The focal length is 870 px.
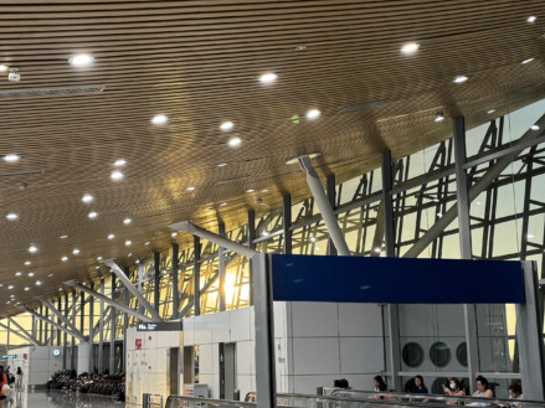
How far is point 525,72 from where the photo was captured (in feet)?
43.2

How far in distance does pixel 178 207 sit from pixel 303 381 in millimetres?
6072

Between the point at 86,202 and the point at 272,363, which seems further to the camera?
the point at 86,202

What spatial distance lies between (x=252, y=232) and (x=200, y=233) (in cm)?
347

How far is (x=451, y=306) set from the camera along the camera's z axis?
17566 millimetres

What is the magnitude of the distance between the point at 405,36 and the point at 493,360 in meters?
8.43

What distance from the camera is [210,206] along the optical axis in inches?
881

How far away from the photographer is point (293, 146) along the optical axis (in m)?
15.5

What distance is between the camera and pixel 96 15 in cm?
724

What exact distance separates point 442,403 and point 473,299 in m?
1.60

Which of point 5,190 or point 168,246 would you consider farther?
point 168,246

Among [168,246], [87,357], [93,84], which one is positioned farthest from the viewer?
[87,357]

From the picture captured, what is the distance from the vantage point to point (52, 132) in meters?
11.5

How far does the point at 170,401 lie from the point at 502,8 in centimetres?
1034

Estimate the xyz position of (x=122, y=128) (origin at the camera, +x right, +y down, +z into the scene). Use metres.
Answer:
(-2.03, -1.03, 11.79)

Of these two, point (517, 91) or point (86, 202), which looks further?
point (86, 202)

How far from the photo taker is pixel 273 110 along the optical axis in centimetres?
1215

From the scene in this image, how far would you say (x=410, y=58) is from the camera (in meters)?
10.3

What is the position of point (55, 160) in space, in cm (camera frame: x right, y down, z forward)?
(-337, -68, 1353)

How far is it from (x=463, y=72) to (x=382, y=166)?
6.75 metres

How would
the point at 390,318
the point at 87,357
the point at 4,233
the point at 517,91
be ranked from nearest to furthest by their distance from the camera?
the point at 517,91
the point at 390,318
the point at 4,233
the point at 87,357

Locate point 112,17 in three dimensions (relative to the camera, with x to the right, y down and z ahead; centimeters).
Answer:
(-135, -157, 734)

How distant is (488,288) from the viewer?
11904 millimetres
